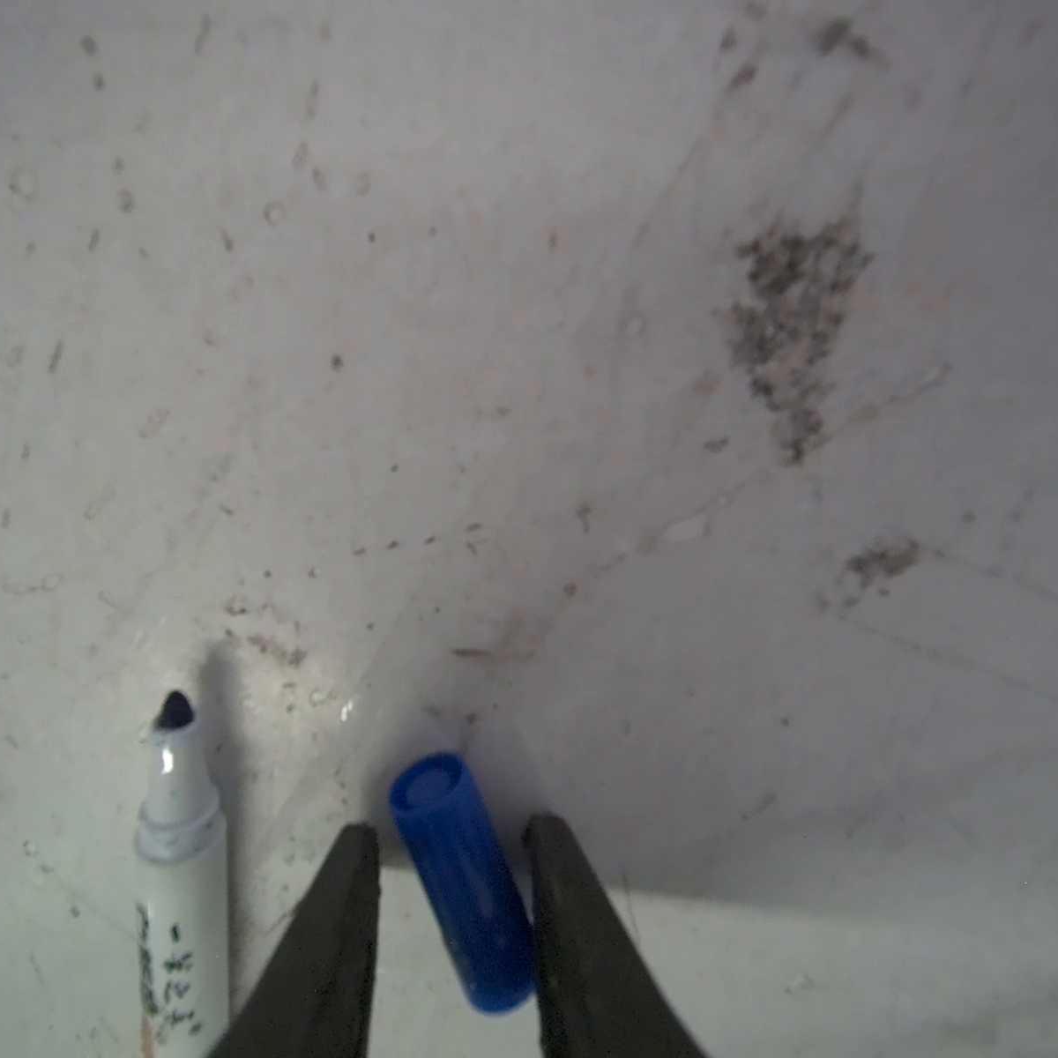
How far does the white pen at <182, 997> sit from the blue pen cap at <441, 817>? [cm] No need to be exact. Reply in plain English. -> approx 5 cm
